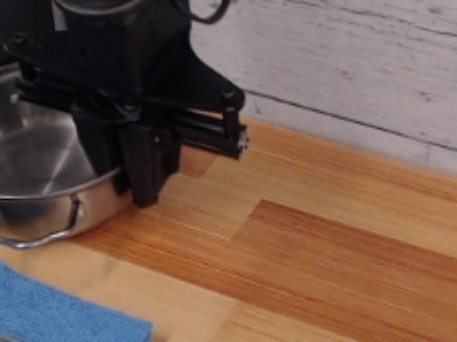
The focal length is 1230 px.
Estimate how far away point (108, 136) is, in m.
0.500
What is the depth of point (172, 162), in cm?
52.5
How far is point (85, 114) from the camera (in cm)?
48.8
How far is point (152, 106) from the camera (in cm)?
48.0
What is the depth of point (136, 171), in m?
0.501
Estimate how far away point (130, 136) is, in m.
0.485
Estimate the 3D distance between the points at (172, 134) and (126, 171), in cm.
4.5
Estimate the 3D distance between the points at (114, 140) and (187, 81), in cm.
5.0
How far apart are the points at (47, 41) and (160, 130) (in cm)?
5.9
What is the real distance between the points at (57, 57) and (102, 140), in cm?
3.7
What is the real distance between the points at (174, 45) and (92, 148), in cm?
5.4
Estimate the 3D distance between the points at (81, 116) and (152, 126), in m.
0.031
